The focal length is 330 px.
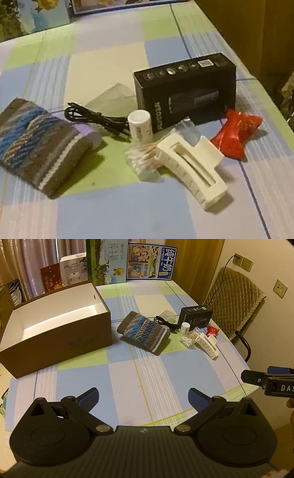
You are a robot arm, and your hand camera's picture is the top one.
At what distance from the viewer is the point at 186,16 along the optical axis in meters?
0.732

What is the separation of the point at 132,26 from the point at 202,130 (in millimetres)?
356

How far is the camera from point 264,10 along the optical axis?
0.953m

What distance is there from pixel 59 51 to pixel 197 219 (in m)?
0.478

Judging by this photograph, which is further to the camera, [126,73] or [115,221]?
[126,73]

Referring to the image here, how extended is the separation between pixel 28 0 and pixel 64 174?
1.648ft

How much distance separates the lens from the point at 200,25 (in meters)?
0.693

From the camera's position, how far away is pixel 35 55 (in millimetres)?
684

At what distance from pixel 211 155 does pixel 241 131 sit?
7.3 centimetres

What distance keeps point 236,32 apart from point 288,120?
315mm

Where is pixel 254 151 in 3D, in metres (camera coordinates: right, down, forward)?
(0.137, 0.038, 0.414)

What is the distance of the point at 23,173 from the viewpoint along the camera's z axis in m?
0.397

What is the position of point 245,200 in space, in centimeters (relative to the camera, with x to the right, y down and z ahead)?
(11.0, 8.7, 35.6)

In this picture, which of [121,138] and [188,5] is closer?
[121,138]

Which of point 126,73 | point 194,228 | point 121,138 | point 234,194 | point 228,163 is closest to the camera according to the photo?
point 194,228

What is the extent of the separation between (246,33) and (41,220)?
852 mm

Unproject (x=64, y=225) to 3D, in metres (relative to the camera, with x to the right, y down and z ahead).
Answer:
(-0.093, 0.116, 0.356)

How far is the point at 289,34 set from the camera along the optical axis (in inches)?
39.98

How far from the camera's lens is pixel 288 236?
0.315m

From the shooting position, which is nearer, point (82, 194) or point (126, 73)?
point (82, 194)

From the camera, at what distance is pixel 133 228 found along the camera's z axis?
13.59 inches

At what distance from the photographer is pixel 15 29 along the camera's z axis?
76.1cm

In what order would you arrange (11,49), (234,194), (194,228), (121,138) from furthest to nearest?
(11,49) → (121,138) → (234,194) → (194,228)
